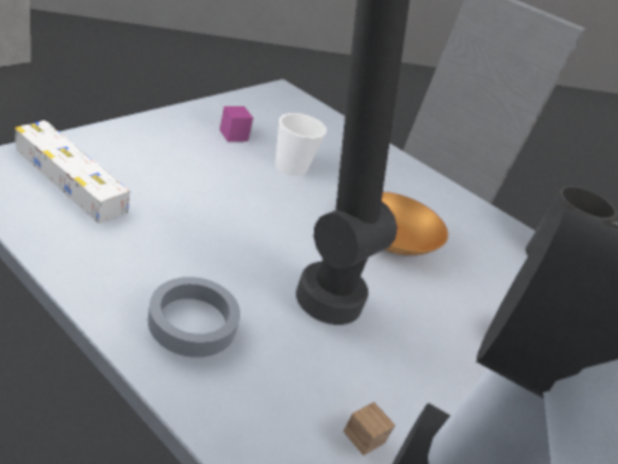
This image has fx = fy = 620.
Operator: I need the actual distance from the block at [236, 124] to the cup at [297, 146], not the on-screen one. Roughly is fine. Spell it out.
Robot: One hundred twenty-two millimetres
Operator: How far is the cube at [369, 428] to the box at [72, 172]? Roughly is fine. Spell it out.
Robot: Four hundred eighty-seven millimetres
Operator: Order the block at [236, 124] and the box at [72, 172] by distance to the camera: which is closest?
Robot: The box
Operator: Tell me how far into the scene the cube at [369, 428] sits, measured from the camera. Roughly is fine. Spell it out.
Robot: Five hundred ninety-four millimetres
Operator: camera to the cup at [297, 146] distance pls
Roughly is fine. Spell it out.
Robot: Nine hundred forty-six millimetres
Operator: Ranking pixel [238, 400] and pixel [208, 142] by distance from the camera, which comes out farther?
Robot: Pixel [208, 142]
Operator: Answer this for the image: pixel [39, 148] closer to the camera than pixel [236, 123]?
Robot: Yes
